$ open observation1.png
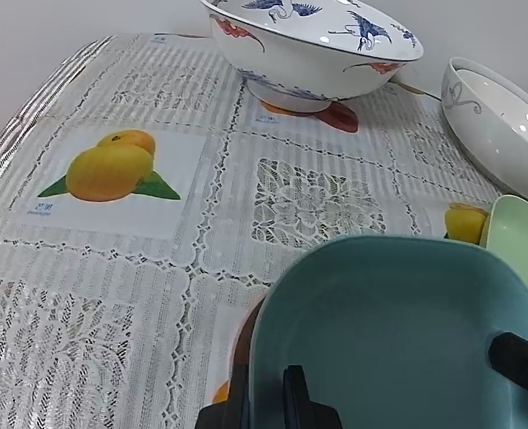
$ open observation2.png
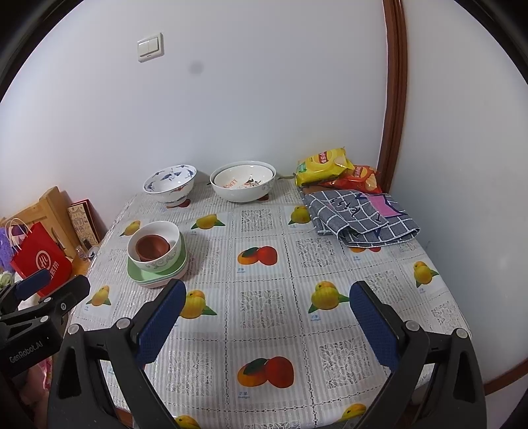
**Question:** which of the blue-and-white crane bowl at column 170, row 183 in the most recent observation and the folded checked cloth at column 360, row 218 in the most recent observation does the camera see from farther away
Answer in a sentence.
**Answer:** The blue-and-white crane bowl is deeper.

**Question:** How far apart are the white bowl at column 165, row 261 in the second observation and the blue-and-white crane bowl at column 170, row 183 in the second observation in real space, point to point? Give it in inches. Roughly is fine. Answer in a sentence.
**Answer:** I'd say 15 in.

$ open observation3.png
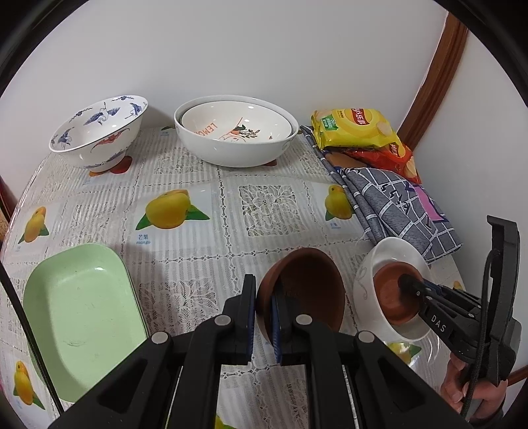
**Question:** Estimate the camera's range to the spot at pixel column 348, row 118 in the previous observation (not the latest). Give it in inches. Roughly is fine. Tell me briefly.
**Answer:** Estimated at 23 in.

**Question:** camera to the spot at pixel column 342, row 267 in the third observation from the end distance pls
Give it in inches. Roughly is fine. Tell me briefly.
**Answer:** Around 5 in.

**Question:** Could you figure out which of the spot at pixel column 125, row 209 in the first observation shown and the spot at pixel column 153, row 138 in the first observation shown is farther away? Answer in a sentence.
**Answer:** That's the spot at pixel column 153, row 138 in the first observation shown.

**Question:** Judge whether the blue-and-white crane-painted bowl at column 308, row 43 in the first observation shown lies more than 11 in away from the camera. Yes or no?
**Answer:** No

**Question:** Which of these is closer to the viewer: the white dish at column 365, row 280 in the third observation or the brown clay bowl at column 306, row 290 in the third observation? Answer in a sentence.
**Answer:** The brown clay bowl is closest.

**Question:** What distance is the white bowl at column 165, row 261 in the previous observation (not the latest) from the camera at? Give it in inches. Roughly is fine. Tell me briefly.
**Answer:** Somewhere near 13 in.

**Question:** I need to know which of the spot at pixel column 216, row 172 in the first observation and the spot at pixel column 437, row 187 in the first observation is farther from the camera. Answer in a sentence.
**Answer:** The spot at pixel column 437, row 187 in the first observation is deeper.

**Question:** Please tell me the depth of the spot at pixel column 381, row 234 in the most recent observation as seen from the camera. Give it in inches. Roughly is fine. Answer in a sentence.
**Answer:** That's 10 in.

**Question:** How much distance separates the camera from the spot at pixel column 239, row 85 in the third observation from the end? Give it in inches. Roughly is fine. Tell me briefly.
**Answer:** Estimated at 11 in.

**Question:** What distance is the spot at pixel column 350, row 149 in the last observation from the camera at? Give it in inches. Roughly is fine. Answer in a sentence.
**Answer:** Its depth is about 15 in.

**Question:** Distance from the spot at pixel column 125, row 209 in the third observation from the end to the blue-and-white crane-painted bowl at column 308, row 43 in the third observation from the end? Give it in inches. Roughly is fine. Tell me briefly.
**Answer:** About 5 in.

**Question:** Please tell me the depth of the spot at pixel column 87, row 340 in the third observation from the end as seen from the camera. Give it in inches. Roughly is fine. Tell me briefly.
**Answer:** 5 in, roughly.

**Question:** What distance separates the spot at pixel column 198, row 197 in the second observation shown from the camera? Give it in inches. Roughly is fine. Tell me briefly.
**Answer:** Somewhere near 24 in.

